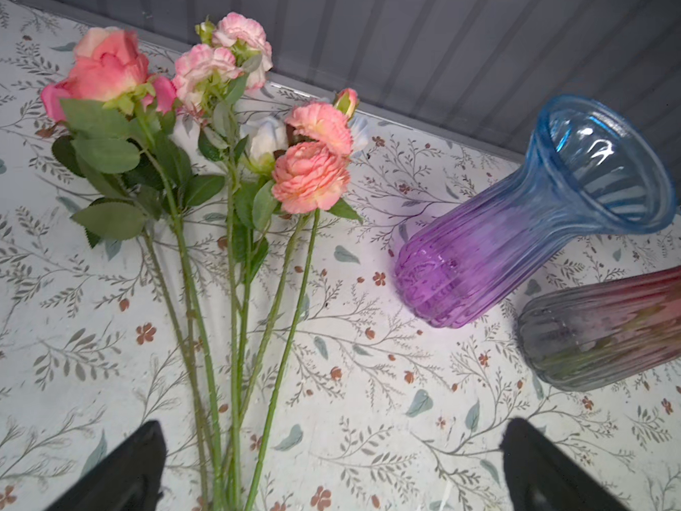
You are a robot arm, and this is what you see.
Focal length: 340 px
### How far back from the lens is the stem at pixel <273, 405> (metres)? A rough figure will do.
~0.28 metres

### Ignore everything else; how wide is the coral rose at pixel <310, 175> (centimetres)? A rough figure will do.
~7 centimetres

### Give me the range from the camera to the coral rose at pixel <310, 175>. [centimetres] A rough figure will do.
~32 centimetres

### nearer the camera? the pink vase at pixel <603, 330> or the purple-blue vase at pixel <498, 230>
the purple-blue vase

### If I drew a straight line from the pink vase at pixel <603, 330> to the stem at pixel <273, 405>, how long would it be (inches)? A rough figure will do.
~12 inches

